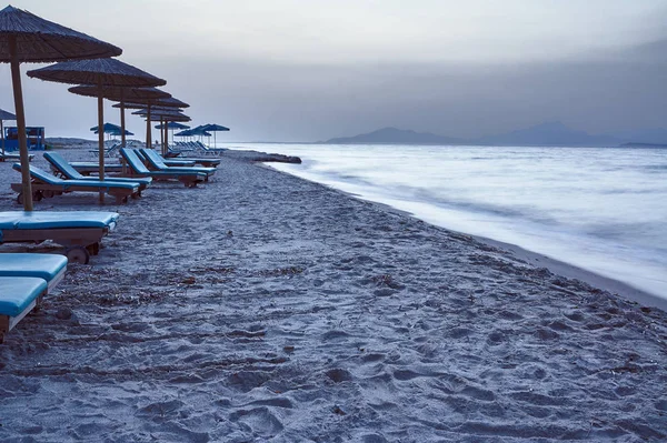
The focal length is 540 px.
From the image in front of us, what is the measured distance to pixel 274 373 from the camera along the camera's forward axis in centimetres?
270

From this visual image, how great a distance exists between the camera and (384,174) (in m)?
28.1

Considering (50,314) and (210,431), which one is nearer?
(210,431)

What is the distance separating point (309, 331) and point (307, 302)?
0.58 m

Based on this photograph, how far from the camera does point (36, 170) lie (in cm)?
872

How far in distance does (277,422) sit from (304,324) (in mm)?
1174

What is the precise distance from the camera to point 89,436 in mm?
2090

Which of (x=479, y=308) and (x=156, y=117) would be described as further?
(x=156, y=117)

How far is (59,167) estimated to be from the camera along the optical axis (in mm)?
9070

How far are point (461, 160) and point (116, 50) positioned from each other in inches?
1924

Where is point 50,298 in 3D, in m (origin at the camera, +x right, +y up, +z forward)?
(-1.98, -0.54, 3.78)

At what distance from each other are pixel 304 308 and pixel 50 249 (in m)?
2.96

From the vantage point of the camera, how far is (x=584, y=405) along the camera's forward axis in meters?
2.44

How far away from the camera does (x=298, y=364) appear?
2.81m

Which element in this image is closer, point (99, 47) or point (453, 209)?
point (99, 47)

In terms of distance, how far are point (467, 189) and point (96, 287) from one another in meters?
17.0

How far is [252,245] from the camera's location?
577 cm

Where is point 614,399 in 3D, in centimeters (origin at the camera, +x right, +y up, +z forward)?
(130, -82, 250)

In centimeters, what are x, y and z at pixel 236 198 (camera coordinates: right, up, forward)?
(-190, 46, 1052)

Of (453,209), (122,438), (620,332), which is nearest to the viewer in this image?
(122,438)

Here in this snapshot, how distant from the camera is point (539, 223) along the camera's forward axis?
11164 mm

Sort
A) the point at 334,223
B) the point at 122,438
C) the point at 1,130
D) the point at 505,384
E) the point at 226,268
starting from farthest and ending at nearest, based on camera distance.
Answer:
the point at 1,130
the point at 334,223
the point at 226,268
the point at 505,384
the point at 122,438

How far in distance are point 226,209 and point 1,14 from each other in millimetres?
4481
